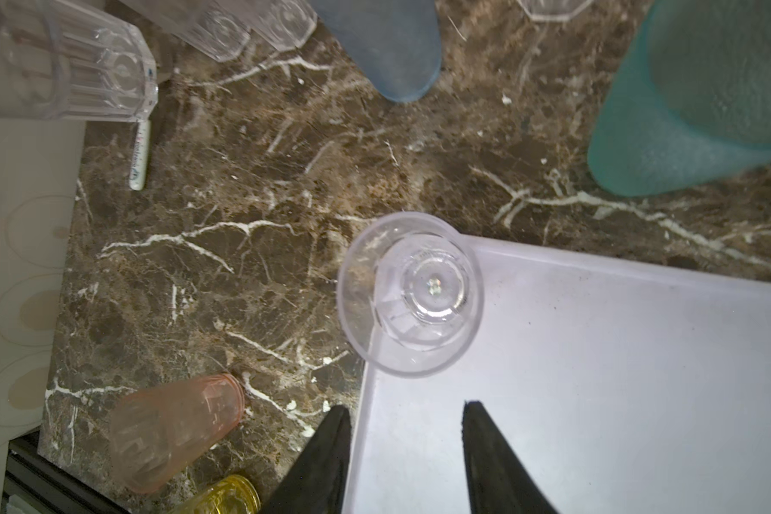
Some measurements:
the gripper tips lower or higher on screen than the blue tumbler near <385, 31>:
lower
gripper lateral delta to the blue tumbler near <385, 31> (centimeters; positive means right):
-1.0
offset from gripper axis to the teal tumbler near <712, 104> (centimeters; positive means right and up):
(11.2, 8.6)
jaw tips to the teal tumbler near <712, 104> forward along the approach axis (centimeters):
5.3
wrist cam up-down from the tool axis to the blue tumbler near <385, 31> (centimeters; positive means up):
12.2
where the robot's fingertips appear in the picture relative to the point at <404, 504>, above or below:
above
